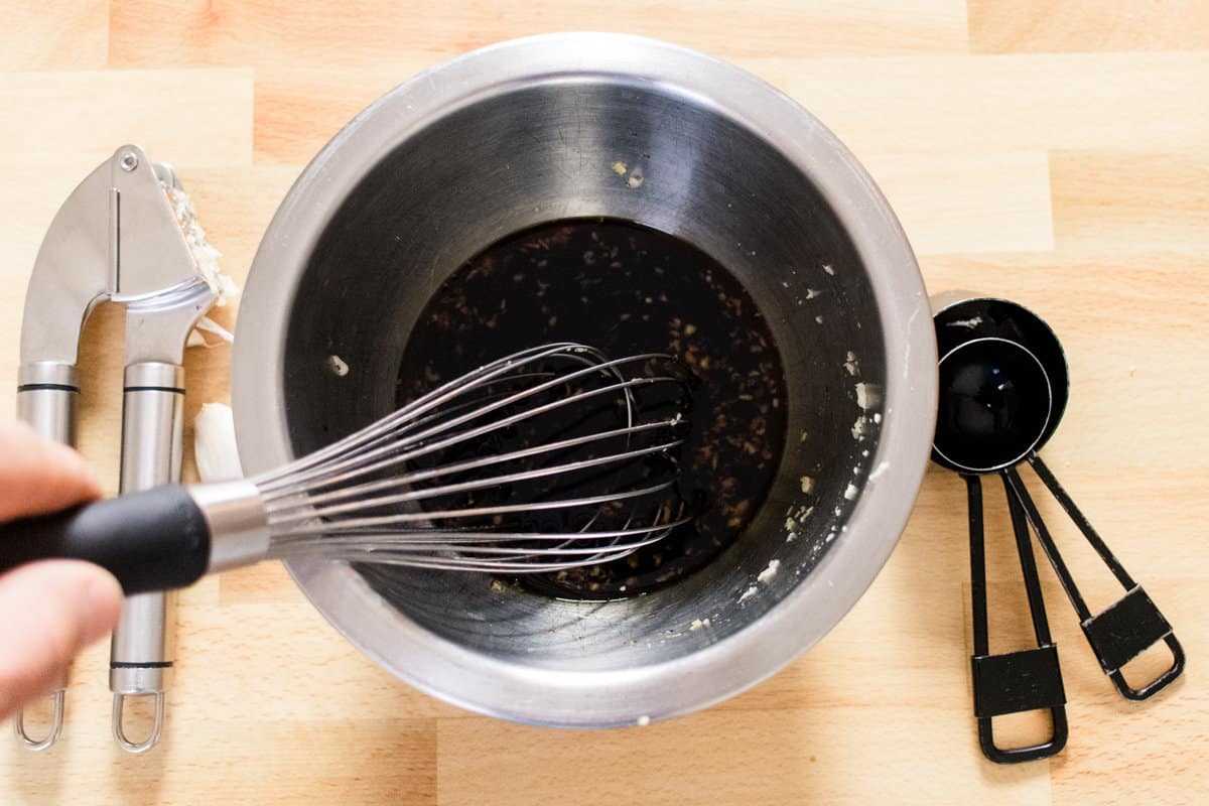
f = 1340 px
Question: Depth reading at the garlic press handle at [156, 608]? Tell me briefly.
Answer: 403 mm from the camera.

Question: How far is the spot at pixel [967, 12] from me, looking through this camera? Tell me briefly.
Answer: 441 mm or so.

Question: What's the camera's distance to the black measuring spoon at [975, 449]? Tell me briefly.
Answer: 413 mm or so.

